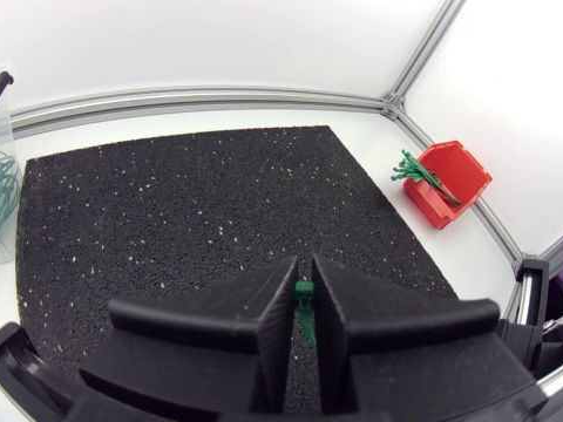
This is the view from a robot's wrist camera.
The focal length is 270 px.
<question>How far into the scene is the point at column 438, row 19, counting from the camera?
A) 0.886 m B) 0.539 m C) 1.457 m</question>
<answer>B</answer>
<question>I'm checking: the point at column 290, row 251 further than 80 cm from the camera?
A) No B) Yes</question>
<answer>A</answer>
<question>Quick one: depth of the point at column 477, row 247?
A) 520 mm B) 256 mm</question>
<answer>A</answer>
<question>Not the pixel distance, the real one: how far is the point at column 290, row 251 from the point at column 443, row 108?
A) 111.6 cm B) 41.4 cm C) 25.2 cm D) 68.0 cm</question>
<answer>D</answer>
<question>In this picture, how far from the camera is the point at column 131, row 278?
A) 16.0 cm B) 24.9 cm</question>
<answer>B</answer>
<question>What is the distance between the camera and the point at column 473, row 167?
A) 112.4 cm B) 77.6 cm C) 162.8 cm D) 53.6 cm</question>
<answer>D</answer>
